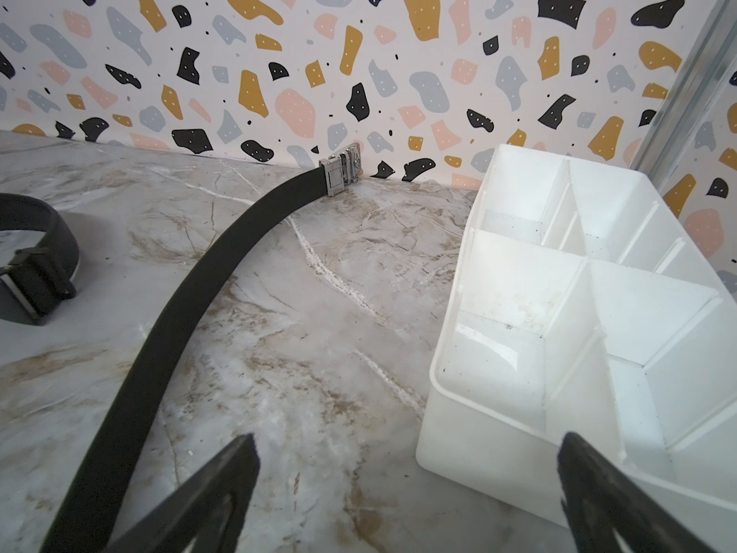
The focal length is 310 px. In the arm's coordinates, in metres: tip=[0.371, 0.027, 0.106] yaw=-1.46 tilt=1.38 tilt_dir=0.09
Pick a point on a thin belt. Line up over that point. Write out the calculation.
Thin belt: at (188, 306)
Spot straight below the gripper: (395, 544)
Error right in the image ≈ -0.154 m
Error up in the image ≈ 0.118 m
Image right, in the arm's axes = (cos(yaw), sin(yaw)) = (cos(-1.46), sin(-1.46)) = (0.111, -0.994)
Image up, in the arm's axes = (-sin(yaw), cos(yaw)) = (0.994, 0.111)
Move = error right · image right + error up · image up = -0.154 · (0.111, -0.994) + 0.118 · (0.994, 0.111) = (0.100, 0.166) m
New position = tip + move = (0.371, 0.027) + (0.100, 0.166) = (0.471, 0.193) m
Length of the move = √(0.100² + 0.166²) = 0.194 m
Lined up before moving (within 0.02 m)? 0.194 ≥ 0.02, so no
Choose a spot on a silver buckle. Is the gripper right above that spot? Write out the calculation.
Silver buckle: at (341, 172)
Spot straight below the gripper: (395, 544)
Error right in the image ≈ -0.083 m
Error up in the image ≈ 0.337 m
Image right, in the arm's axes = (cos(yaw), sin(yaw)) = (cos(-1.46), sin(-1.46)) = (0.111, -0.994)
Image up, in the arm's axes = (-sin(yaw), cos(yaw)) = (0.994, 0.111)
Move = error right · image right + error up · image up = -0.083 · (0.111, -0.994) + 0.337 · (0.994, 0.111) = (0.326, 0.120) m
New position = tip + move = (0.371, 0.027) + (0.326, 0.120) = (0.697, 0.147) m
Length of the move = √(0.326² + 0.120²) = 0.347 m
Lined up (within 0.02 m)? 0.347 ≥ 0.02, so no
